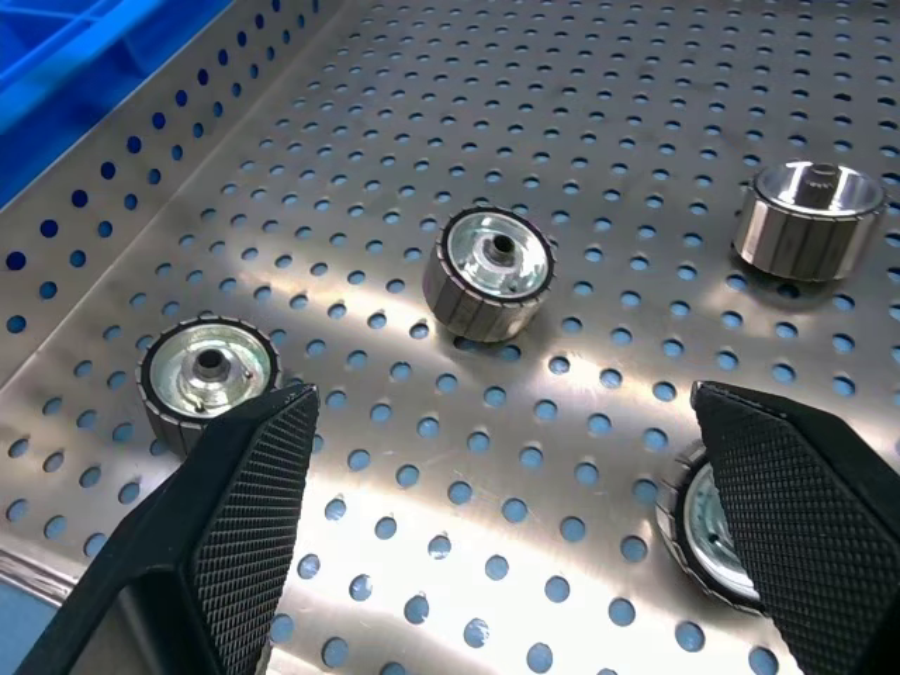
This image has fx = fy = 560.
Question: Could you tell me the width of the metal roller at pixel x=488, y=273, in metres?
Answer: 0.037 metres

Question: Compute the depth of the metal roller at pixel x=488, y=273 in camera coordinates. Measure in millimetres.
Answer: 169 millimetres

